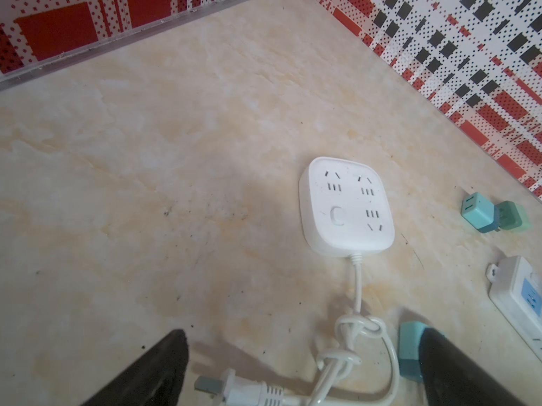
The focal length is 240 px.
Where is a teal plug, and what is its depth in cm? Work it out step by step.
Pixel: (477, 207)
Opposite edges: (468, 221), (488, 200)
Size in the image = √((488 - 468)² + (221 - 200)²) = 29 px
Real size ≈ 4.2 cm
Distance from the camera = focal length · real size / size in the image = 240 · 4.2 / 29 = 34.8 cm
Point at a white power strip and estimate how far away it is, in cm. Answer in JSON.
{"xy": [519, 293], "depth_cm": 29.6}
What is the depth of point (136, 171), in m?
0.202
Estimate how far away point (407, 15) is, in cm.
45.4
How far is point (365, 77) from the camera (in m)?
0.421
